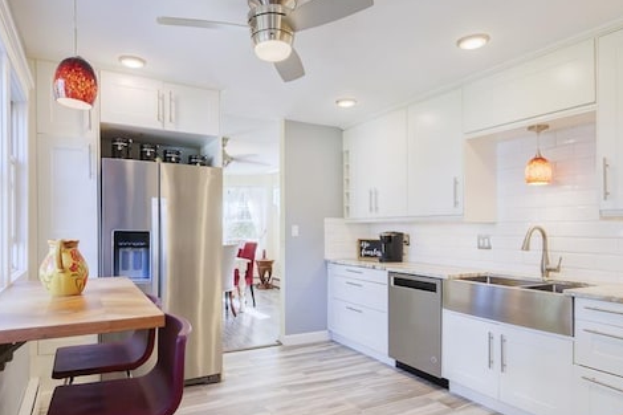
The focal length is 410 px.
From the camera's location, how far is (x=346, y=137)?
179 inches

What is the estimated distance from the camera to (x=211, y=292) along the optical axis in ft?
10.2

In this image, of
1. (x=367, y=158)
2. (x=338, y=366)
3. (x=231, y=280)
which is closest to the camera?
(x=338, y=366)

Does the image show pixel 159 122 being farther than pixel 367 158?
No

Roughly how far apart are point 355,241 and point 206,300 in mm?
2043

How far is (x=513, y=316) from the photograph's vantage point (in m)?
2.60

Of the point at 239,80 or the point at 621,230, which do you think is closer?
the point at 621,230

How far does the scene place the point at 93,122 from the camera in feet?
9.23

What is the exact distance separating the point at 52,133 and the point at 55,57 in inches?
19.7

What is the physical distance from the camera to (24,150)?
2451 mm

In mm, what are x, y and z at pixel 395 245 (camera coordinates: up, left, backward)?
(-376, -799, -3995)

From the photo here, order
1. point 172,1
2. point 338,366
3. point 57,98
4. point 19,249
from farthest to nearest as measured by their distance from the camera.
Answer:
point 338,366 → point 19,249 → point 172,1 → point 57,98

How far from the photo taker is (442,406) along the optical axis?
278 centimetres

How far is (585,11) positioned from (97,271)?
10.7 feet

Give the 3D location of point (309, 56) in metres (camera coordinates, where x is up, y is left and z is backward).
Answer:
(0.98, 0.02, -2.70)

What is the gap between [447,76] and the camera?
10.2 feet

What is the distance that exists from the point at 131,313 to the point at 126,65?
223 cm

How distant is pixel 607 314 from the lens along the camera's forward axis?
218 cm

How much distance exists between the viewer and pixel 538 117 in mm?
2710

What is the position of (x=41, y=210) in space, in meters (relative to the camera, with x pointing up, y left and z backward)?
(-0.02, 1.83, -2.63)

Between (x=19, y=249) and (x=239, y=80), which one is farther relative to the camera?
(x=239, y=80)

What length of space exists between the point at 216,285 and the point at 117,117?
1.46 m

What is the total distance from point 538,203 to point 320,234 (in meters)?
2.05
